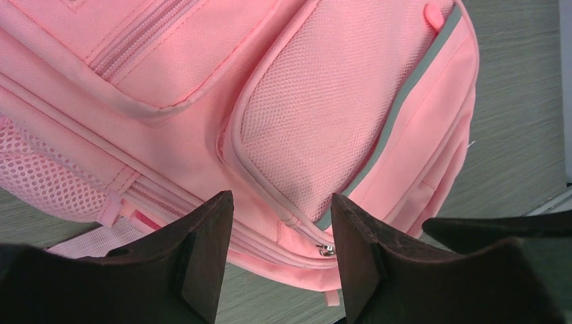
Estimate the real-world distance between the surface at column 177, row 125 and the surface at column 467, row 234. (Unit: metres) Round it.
Somewhere around 0.21m.

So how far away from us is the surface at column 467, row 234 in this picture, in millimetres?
208mm or so.

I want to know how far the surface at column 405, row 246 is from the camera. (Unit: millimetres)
Looks like 78mm.

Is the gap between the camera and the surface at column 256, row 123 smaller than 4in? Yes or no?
No

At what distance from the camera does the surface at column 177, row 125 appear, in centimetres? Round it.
It's roughly 15cm from the lens.

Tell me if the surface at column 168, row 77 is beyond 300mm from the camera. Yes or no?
No

